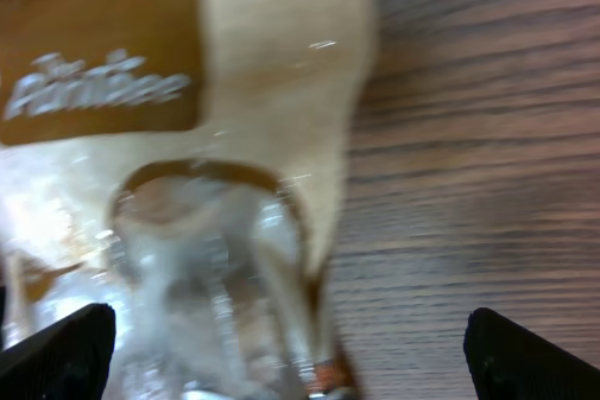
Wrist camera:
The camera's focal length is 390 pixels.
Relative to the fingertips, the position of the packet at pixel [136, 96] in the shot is higher.
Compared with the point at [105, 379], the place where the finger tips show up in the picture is higher.
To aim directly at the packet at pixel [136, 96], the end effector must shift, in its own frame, up.
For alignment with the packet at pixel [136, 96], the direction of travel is left.
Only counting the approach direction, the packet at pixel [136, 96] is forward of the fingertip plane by 0.042 m.
